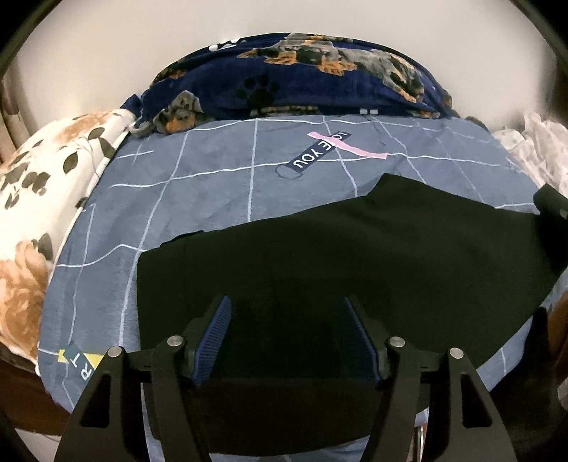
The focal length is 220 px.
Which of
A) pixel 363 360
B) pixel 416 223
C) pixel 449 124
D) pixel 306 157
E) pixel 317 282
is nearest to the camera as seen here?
pixel 363 360

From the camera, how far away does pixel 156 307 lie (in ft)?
0.45

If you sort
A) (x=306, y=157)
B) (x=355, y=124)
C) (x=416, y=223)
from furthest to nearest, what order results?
(x=355, y=124) > (x=306, y=157) > (x=416, y=223)

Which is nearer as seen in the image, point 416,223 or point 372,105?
point 416,223

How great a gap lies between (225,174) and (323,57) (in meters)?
0.33

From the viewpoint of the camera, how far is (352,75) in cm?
32.0

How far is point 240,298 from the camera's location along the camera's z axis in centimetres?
14.5

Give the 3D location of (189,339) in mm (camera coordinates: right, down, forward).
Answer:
(-40, 42, 79)

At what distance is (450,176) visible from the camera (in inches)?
10.88

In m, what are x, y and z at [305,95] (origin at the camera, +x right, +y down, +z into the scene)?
(0.039, -0.269, 0.340)

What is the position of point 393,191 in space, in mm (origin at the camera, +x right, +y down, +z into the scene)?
(124, -56, 223)

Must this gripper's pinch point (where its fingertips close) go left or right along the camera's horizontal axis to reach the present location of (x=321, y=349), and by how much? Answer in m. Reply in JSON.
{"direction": "right", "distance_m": 0.023}

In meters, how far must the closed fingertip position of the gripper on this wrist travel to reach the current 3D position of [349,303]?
0.04

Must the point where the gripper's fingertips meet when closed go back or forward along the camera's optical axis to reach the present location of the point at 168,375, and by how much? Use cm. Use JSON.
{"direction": "back", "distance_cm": 7.3}

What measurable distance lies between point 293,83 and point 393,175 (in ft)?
0.83

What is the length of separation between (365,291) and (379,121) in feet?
1.25

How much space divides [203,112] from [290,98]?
6.45 inches

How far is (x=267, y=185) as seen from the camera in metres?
0.26

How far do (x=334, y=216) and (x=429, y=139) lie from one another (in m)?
0.35

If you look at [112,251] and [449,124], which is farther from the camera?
[449,124]

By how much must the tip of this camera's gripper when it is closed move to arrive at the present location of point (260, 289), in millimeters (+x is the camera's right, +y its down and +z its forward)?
(-16, -1, 18)

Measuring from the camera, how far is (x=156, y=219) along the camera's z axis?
0.748 feet

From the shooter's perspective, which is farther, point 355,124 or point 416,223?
point 355,124

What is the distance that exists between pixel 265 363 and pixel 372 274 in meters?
0.10

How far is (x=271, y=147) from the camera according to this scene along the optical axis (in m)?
0.31

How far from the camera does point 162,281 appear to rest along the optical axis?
149 millimetres

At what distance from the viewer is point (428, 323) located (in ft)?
0.44
